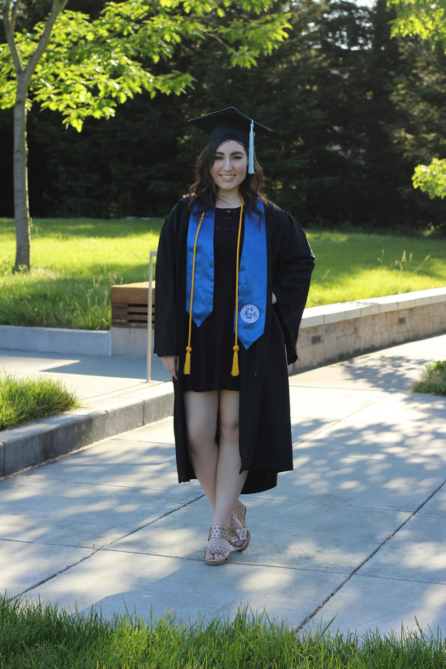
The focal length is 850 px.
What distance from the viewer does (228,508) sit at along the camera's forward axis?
3.99 m

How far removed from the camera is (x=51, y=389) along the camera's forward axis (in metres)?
6.14

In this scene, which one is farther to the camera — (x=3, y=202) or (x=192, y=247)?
(x=3, y=202)

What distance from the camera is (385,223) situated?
110 ft

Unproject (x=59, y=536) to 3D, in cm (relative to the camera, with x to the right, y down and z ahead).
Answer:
(-80, 99, 418)

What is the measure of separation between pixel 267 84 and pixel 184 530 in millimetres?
28353

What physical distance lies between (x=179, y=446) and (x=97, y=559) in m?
0.63

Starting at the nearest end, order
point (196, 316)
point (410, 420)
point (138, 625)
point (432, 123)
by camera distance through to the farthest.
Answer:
point (138, 625) → point (196, 316) → point (410, 420) → point (432, 123)

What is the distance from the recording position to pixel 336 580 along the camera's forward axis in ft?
11.9

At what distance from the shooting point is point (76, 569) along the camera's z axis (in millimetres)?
3732

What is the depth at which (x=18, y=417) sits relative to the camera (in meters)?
5.62

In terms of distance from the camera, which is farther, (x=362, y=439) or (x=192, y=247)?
(x=362, y=439)

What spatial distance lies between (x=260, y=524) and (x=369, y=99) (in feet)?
104

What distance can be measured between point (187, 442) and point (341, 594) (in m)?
1.02

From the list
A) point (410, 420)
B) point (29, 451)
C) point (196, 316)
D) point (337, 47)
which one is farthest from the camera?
point (337, 47)

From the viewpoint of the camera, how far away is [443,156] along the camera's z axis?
28688 millimetres

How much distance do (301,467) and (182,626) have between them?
259 centimetres

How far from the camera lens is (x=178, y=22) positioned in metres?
12.8

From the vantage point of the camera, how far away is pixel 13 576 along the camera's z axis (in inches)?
143

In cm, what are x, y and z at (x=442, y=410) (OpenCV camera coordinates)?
(188, 65, 733)

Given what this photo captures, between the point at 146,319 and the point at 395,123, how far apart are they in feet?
85.0

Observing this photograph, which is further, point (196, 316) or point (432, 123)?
point (432, 123)

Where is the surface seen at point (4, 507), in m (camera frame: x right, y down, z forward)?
(-1.18, 0.94, 4.63)
